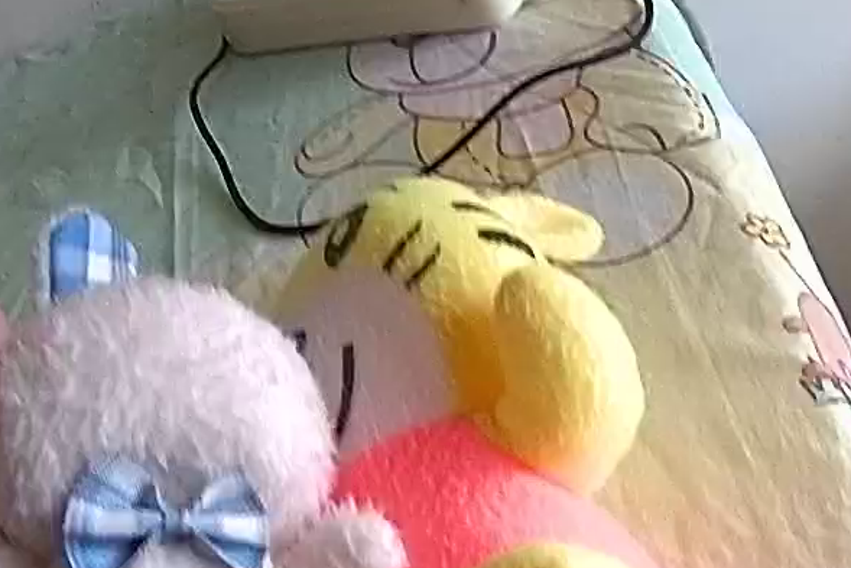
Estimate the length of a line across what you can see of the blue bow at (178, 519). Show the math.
True size ~ 3.9 cm
Endpoints: (63, 525), (265, 516)
Size in pixels = sqrt((265 - 63)**2 + (525 - 516)**2) = 202 px
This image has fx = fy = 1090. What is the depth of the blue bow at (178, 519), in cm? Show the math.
Distance = focal length * true size / size in pixels = 1090 * 3.9 / 202 = 21.0 cm
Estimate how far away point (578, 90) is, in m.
0.418
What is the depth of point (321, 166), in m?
0.453
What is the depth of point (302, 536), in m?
0.215
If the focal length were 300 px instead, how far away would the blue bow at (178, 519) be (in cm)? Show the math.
Distance = focal length * true size / size in pixels = 300 * 3.9 / 202 = 5.8 cm
